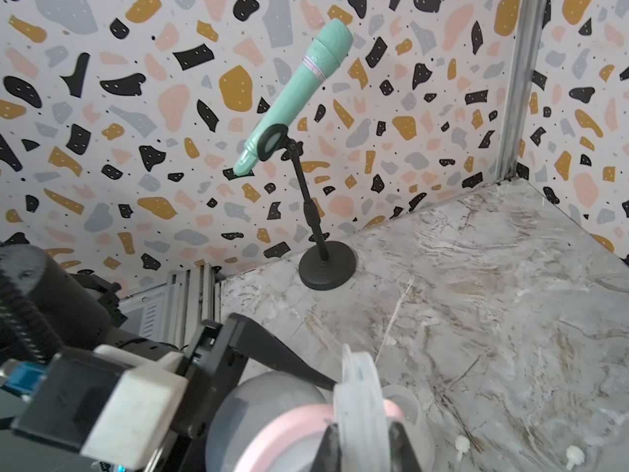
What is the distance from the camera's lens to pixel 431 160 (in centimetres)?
72.1

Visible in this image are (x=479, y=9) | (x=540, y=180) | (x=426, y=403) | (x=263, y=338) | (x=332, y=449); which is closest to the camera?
(x=332, y=449)

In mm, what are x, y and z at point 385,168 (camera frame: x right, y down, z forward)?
(161, -138, 713)

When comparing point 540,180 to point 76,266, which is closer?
point 540,180

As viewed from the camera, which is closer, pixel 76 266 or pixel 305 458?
pixel 305 458

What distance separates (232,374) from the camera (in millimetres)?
204

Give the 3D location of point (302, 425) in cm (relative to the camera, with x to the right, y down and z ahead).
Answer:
(-0.4, 6.7, 12.4)

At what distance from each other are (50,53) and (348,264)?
1.708 ft

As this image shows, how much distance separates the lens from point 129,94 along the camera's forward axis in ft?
1.857

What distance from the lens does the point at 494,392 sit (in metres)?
0.411

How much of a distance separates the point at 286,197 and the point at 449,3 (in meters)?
0.444

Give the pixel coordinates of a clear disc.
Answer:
(359, 395)

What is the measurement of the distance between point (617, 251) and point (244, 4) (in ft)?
2.408

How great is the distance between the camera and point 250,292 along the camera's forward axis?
67.0 cm

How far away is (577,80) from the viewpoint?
516 millimetres

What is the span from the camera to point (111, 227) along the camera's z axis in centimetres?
68.0

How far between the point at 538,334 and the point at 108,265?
2.606 ft

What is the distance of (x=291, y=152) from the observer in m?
0.509
